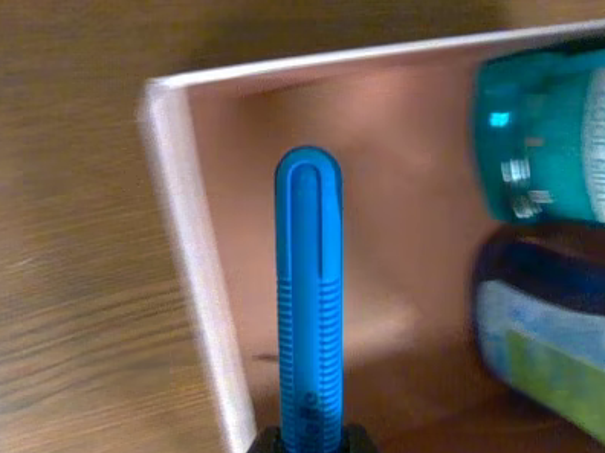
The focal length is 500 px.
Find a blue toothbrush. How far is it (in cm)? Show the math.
Pixel: (307, 173)
Edges: (280, 347), (341, 347)
Span in pixels = 341 - 280 = 61 px
True span ~ 1.0 cm
Distance = focal length * true span / span in pixels = 500 * 1.0 / 61 = 8.2 cm
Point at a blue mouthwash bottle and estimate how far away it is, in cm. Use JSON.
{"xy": [602, 337], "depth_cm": 18.9}
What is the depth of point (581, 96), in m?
0.185
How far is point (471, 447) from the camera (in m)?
0.264
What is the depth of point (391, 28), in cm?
22.2
